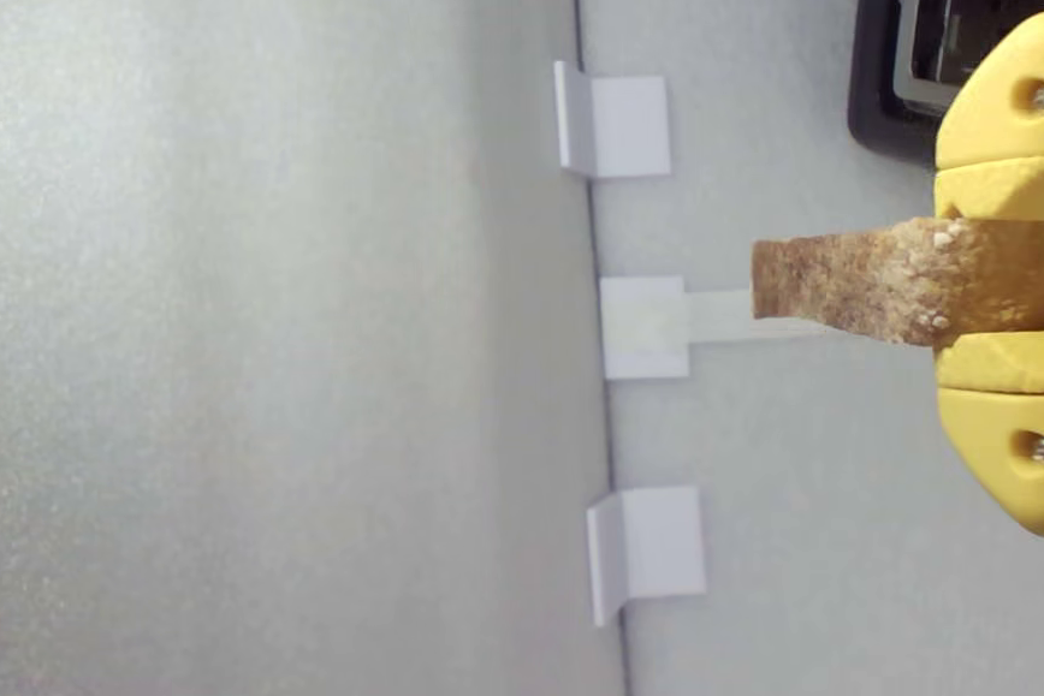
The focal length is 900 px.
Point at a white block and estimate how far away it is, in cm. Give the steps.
Pixel: (642, 519)
Endpoints: (641, 490), (650, 597)
Size in pixels = √((650 − 641)² + (597 − 490)²) = 107 px
Actual size ≈ 7.4 cm
Distance = focal length × actual size / size in pixels = 900 × 7.4 / 107 = 62.2 cm
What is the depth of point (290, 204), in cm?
41.3
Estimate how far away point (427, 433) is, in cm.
45.6
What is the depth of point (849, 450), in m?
0.657
